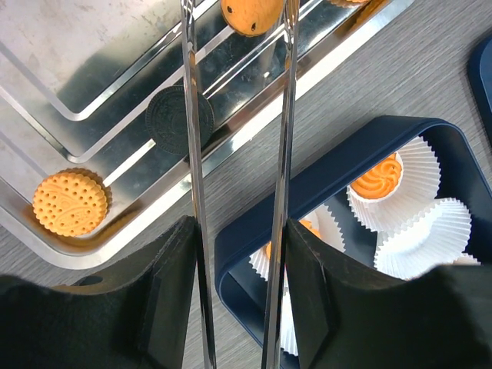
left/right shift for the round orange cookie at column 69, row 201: left 0.12 metres
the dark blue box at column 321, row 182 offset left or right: right 0.05 metres
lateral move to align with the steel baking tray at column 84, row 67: left 0.10 metres
